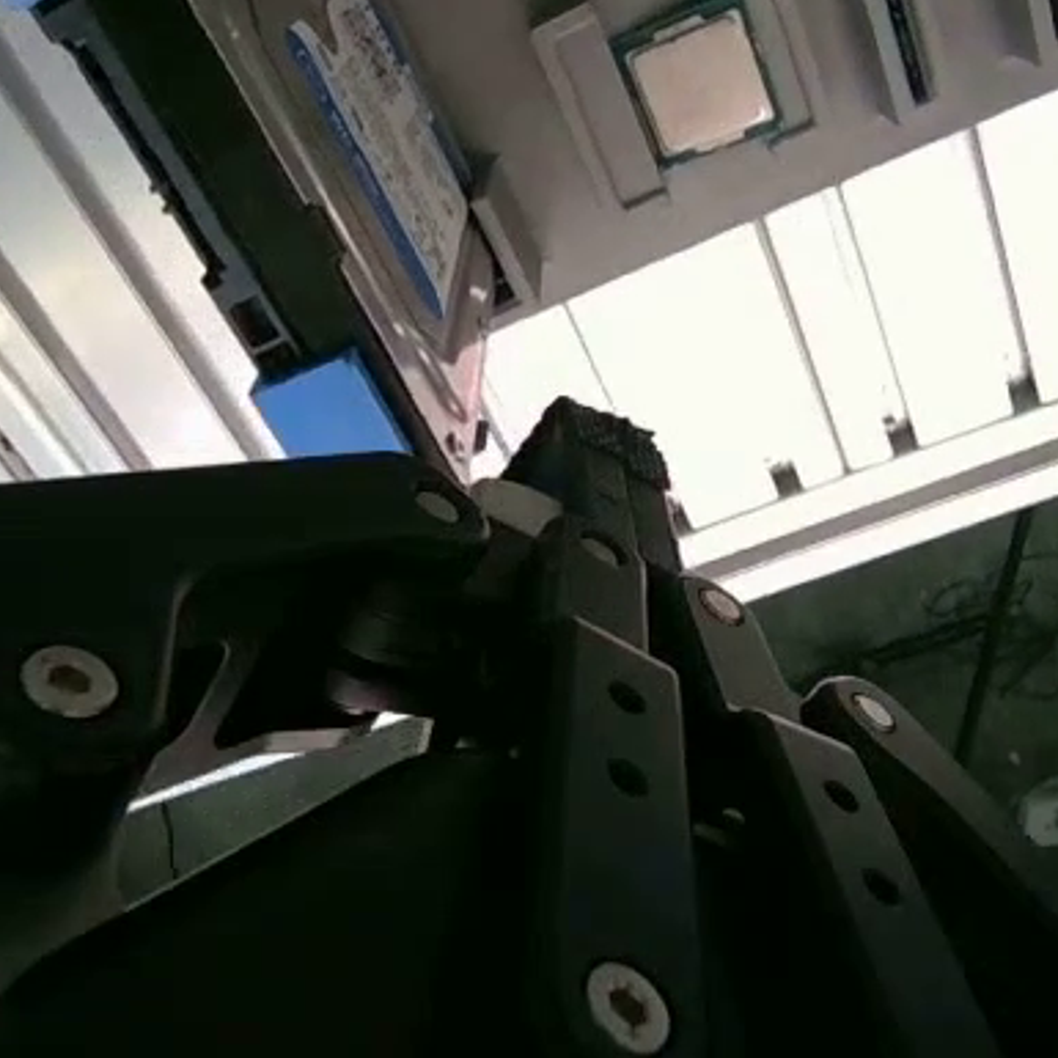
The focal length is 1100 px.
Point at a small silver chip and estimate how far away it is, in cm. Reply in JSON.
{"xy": [699, 72], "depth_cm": 28.5}
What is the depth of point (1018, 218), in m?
0.320
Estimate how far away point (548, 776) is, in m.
0.080
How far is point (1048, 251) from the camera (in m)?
0.326
